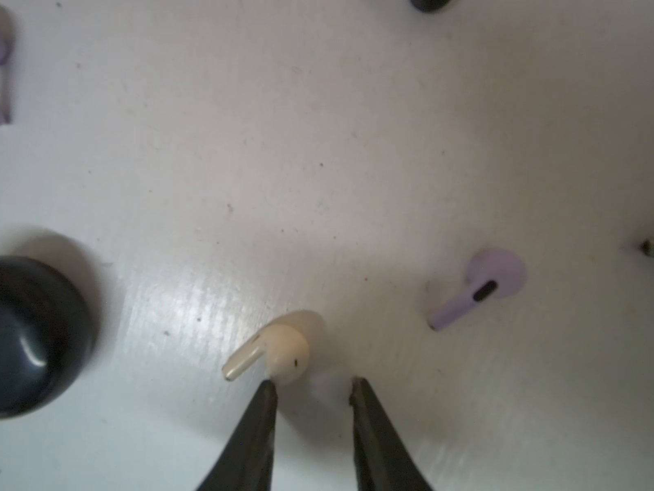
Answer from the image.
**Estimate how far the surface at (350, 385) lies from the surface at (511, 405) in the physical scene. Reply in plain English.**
Straight-line distance, the surface at (511, 405) to the surface at (350, 385): 5.6 centimeters.

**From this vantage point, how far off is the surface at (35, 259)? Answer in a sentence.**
The distance between the camera and the surface at (35, 259) comes out to 9.1 centimeters.

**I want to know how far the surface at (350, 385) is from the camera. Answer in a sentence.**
The distance from the camera to the surface at (350, 385) is 9.9 centimeters.

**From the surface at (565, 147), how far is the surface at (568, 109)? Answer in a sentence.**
Measured in 3D, the distance from the surface at (565, 147) to the surface at (568, 109) is 1.1 centimeters.

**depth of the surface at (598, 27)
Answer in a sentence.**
The camera is separated from the surface at (598, 27) by 8.8 centimeters.

